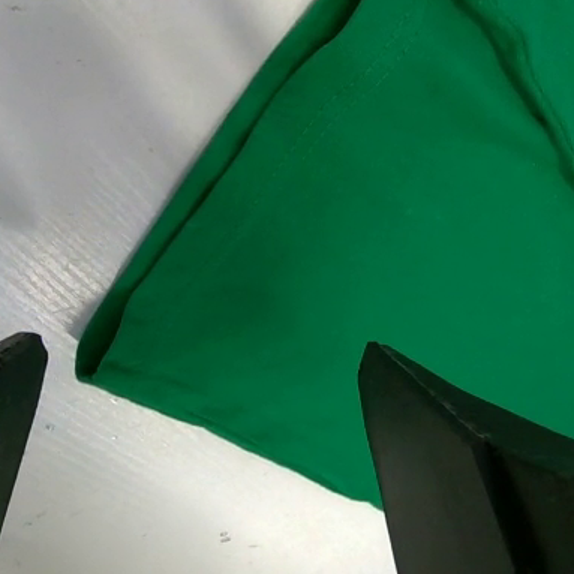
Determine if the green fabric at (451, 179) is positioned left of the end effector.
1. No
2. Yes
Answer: 1.
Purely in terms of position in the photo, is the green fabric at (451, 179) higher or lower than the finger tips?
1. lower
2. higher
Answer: 2.
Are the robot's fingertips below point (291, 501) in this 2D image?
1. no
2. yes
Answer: 1.
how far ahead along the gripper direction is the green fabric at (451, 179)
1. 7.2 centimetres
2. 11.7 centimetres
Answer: 1.
